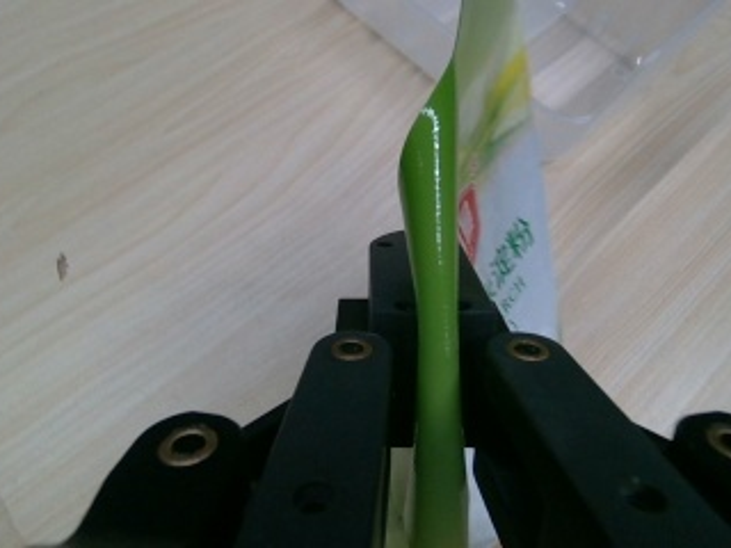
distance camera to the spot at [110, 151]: 300 millimetres.
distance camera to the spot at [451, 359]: 80 millimetres.
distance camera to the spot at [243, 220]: 284 millimetres.
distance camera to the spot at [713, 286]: 276 millimetres.
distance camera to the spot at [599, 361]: 257 millimetres.
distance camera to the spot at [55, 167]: 294 millimetres.
